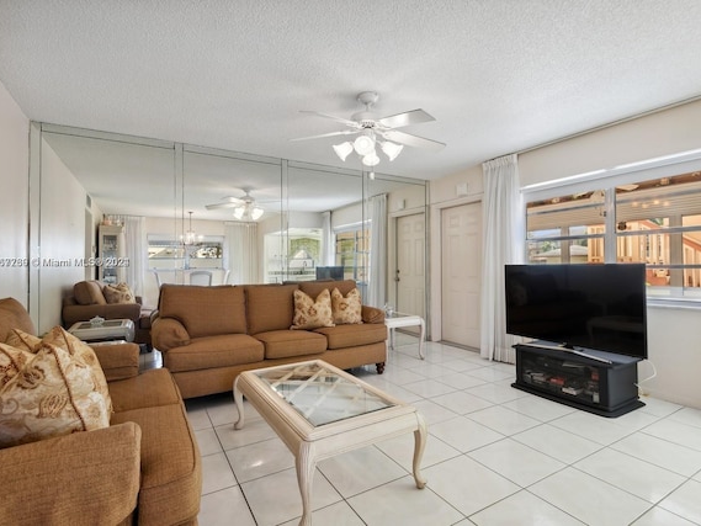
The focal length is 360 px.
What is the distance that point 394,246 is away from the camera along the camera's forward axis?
5782 mm

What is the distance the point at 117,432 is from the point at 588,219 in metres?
4.14

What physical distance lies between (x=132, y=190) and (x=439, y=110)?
338cm

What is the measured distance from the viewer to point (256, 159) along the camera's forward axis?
14.2 ft

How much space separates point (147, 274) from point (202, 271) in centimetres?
57

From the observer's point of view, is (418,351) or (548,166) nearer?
(548,166)

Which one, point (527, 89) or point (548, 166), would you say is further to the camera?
point (548, 166)

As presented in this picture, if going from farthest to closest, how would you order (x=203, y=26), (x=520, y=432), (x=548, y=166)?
(x=548, y=166), (x=520, y=432), (x=203, y=26)

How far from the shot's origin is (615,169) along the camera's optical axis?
328cm

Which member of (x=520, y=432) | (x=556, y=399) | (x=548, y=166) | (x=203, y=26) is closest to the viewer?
(x=203, y=26)

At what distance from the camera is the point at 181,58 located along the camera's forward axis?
2333 mm

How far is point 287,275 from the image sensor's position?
4.57m

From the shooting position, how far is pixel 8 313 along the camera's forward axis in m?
1.91

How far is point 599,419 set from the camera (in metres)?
2.66

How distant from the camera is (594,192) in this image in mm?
3559

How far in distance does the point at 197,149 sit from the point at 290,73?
202cm

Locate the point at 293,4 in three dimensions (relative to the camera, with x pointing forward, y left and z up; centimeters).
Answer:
(183, 28, 131)

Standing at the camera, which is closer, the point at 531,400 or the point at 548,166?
the point at 531,400

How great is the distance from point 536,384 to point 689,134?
2431mm

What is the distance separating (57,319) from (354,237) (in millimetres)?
3494

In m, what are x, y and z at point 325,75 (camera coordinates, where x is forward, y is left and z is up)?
(2.48, 0.17, 1.29)

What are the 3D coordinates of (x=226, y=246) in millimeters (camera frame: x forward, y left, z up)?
(4312, 1462, 188)

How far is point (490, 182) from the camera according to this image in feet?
14.4
